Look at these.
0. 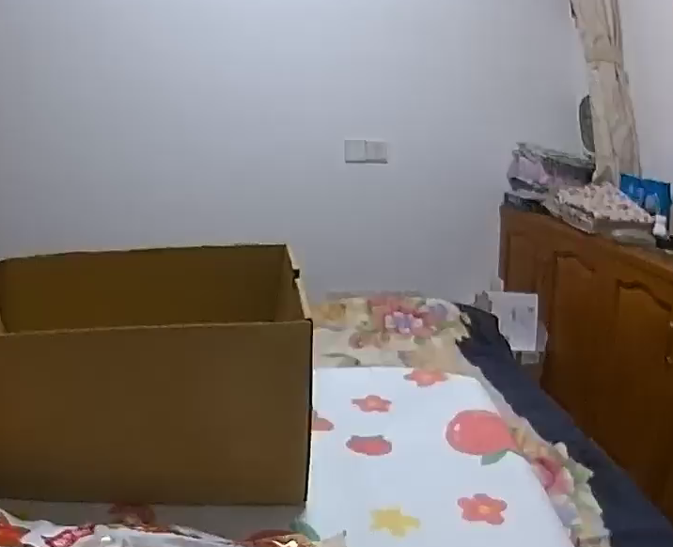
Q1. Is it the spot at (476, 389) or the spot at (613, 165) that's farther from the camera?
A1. The spot at (613, 165).

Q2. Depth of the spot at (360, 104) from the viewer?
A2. 2.21 m.

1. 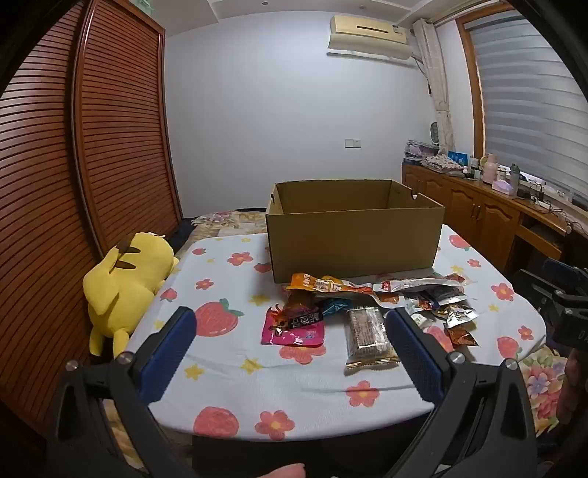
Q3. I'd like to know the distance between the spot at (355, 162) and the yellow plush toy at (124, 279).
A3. 2.20 m.

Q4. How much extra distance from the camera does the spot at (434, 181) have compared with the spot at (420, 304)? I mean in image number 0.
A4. 0.74 m.

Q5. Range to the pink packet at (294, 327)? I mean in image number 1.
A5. 0.28 m.

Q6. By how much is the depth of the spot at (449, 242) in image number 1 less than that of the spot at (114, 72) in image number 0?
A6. 1.56 m.

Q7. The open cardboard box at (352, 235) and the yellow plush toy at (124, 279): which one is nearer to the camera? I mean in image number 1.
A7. The open cardboard box.

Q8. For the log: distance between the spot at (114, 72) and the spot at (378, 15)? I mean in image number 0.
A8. 1.04 m.

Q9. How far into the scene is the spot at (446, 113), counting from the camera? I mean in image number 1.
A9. 1.52 m.

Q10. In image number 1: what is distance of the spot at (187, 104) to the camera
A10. 1.76 m.

